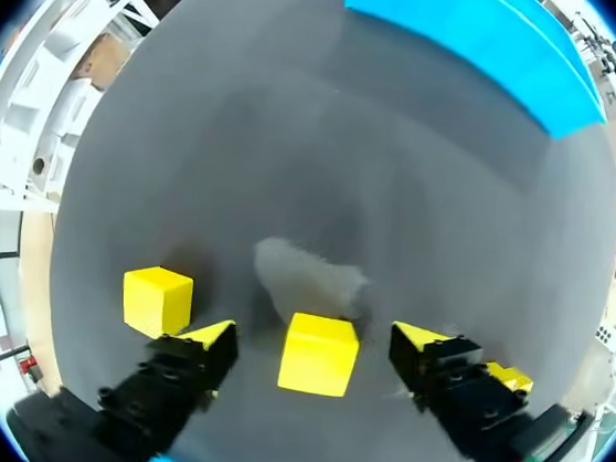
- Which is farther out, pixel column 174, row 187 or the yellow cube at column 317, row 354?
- Pixel column 174, row 187.
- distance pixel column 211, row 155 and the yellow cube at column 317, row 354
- 11.9cm.
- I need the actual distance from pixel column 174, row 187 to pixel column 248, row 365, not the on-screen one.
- 11.6cm.
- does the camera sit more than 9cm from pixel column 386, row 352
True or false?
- True.
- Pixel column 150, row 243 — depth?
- 12.4cm.
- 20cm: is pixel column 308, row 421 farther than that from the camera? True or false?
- False.
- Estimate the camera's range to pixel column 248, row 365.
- 11.9cm.
